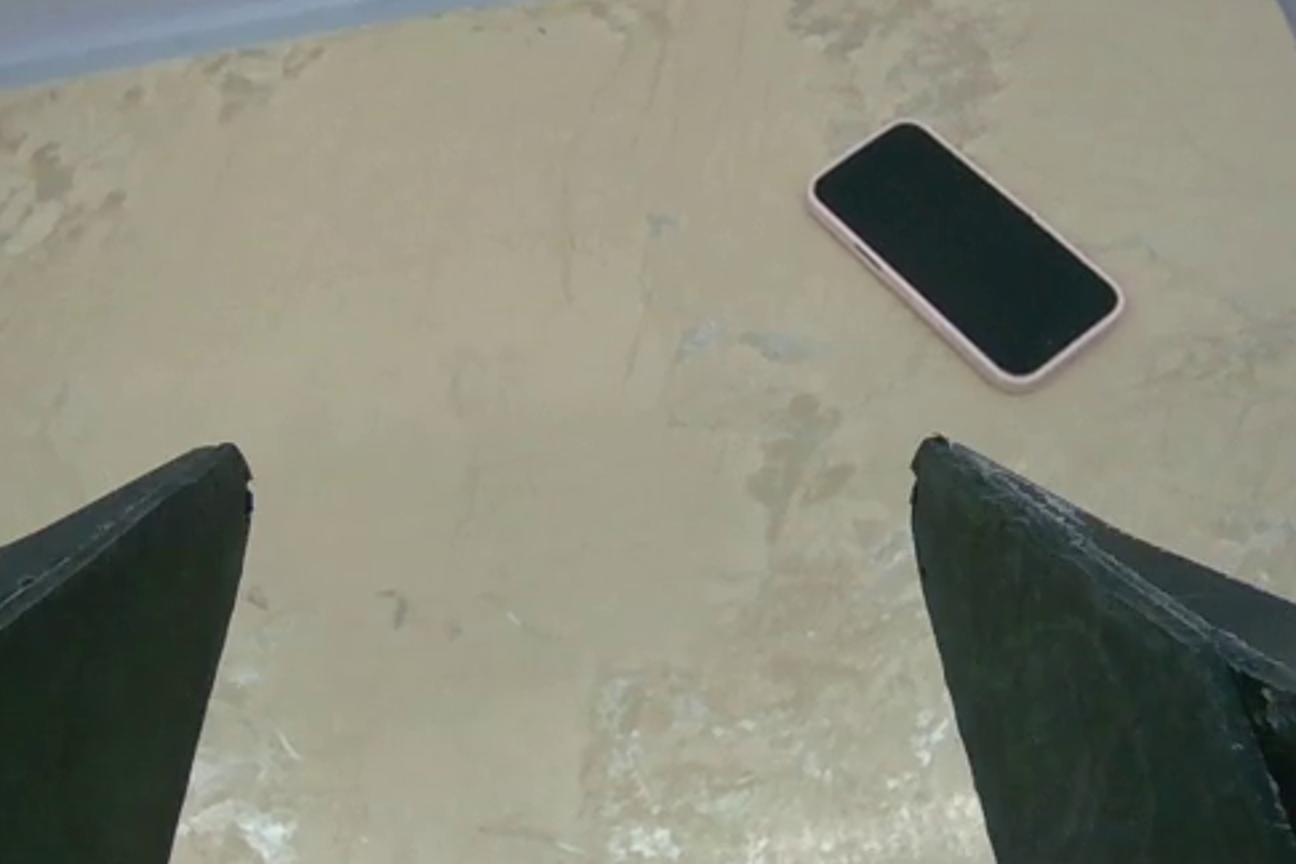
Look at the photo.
Seen from the camera, the pink case lies at a depth of 55.7 cm.
The true length of the pink case, not its pixel size, is 15.1 cm.
